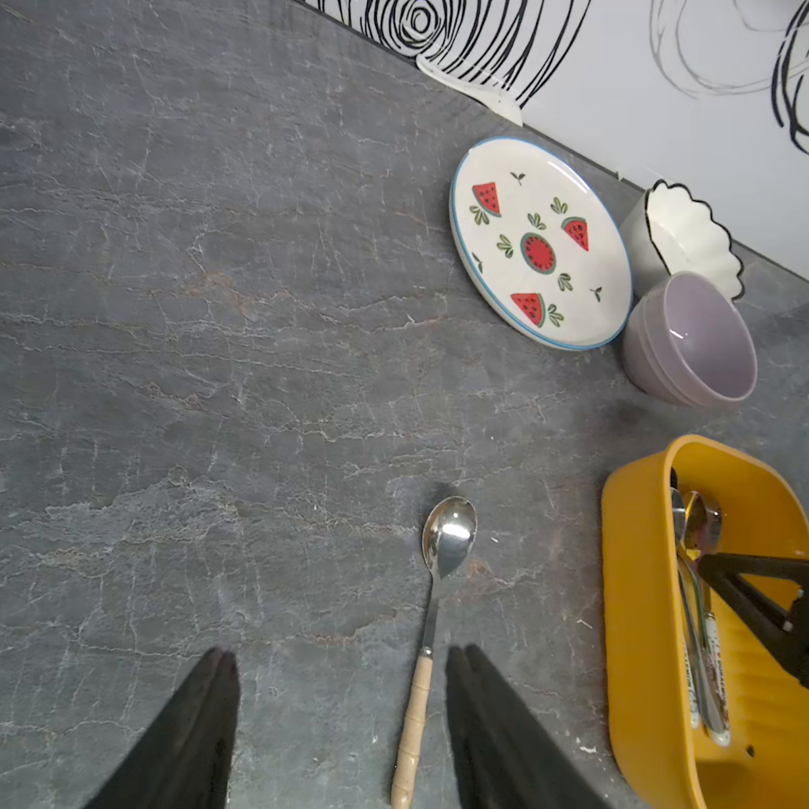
> To centre the watermelon-print plate at (536, 234) in view, should the wrist camera pan right or left?
right
> To push the watermelon-print plate at (536, 234) off the farther of the photo's left and right edges, which side of it do I poke, right or left?
right
